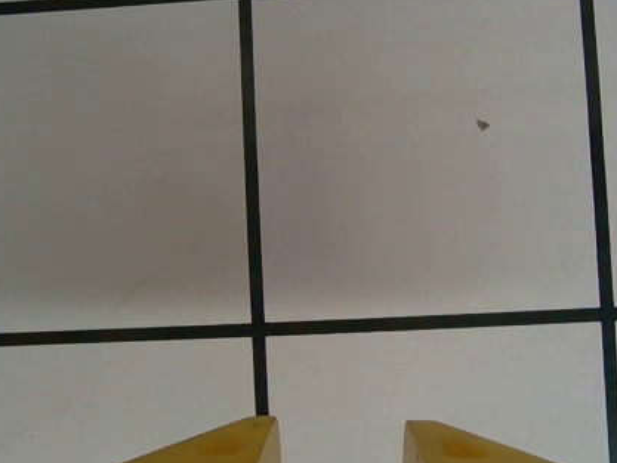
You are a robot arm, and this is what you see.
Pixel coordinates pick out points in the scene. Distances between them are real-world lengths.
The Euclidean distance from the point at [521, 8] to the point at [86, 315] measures 16 centimeters.
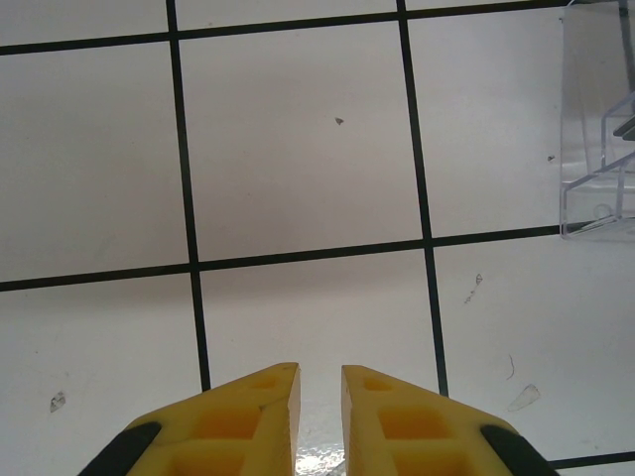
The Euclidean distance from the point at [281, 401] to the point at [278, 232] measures 10 centimeters.
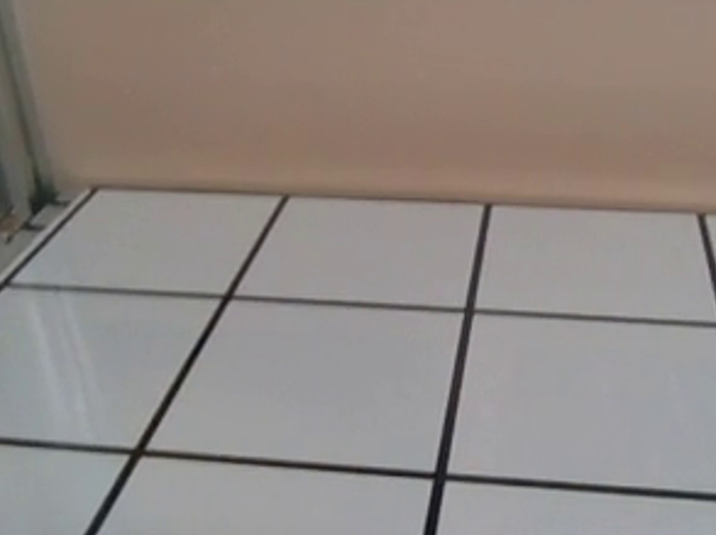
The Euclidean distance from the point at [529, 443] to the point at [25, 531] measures 16 centimeters.
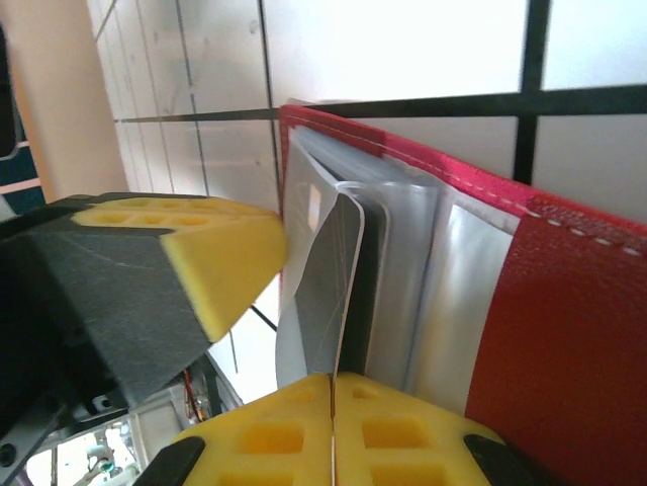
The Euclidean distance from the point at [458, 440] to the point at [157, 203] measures 12 centimeters.
